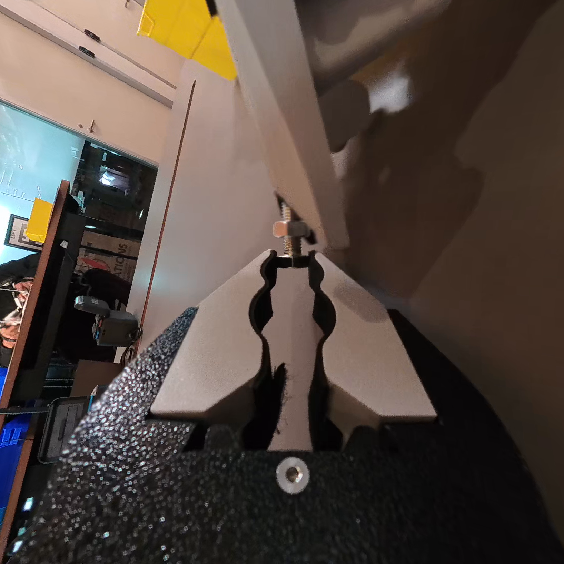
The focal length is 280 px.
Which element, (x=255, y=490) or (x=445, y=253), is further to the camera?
(x=445, y=253)

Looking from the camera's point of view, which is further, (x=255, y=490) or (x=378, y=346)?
(x=378, y=346)

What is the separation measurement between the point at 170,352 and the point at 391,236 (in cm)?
10.2

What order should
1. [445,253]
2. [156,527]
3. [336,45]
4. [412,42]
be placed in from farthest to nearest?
[412,42]
[445,253]
[336,45]
[156,527]

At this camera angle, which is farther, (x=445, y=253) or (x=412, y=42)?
(x=412, y=42)

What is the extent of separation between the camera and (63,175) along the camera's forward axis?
327.6 centimetres

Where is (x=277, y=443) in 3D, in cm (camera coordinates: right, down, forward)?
(-0.2, 9.0, 15.6)

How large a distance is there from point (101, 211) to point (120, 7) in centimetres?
269.9

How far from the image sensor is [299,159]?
6.9 cm

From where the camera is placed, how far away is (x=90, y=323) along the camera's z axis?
151.7 cm

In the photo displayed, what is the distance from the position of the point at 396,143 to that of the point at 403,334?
9.9 centimetres

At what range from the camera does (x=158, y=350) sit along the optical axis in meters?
0.080

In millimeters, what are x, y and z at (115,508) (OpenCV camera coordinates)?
(-27, 37, 46)

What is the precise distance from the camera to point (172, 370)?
7.4 centimetres

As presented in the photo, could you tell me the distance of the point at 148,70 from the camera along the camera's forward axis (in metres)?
3.827

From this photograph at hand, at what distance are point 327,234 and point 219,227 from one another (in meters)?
0.230

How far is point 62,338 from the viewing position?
1477mm

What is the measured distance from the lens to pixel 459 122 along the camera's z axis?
0.110m

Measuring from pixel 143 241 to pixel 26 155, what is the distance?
372.1cm

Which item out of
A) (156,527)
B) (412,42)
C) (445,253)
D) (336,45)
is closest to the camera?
(156,527)

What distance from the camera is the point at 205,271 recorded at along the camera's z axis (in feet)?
0.964

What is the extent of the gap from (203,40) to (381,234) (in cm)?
30.2

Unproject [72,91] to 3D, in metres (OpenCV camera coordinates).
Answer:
(-2.441, -2.232, 3.343)
